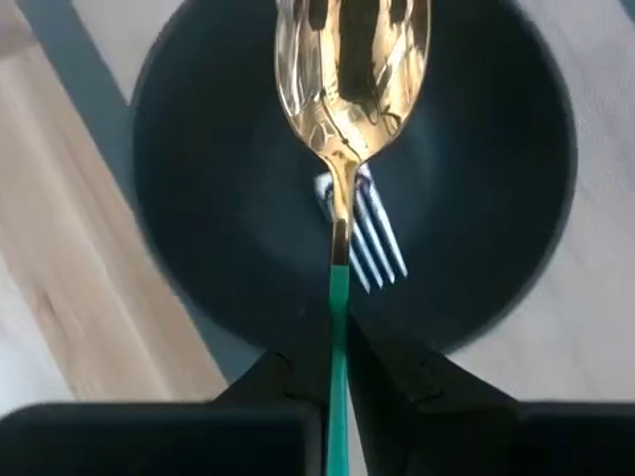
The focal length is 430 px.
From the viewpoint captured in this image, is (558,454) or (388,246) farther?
(388,246)

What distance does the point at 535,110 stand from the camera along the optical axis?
0.153 metres

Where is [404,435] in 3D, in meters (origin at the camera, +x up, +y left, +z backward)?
(-0.029, -0.012, -0.062)

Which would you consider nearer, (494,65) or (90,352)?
(494,65)

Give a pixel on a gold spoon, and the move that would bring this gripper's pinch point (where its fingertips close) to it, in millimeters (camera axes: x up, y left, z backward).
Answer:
(351, 79), offset (55, -2, 11)

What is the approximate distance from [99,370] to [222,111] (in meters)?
0.140

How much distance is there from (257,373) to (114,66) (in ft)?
0.673

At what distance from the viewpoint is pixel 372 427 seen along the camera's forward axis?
7.8 cm

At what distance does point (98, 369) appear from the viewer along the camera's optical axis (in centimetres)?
20.6

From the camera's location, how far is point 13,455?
35 millimetres

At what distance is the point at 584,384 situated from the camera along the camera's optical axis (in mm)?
215

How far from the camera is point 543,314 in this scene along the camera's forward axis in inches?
8.49

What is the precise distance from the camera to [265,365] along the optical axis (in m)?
0.068

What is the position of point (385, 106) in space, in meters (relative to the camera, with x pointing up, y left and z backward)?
(0.030, -0.016, -0.100)

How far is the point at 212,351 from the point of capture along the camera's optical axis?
0.208m

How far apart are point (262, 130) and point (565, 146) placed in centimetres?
11.6

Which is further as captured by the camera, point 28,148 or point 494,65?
point 28,148

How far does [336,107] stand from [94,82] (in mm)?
170
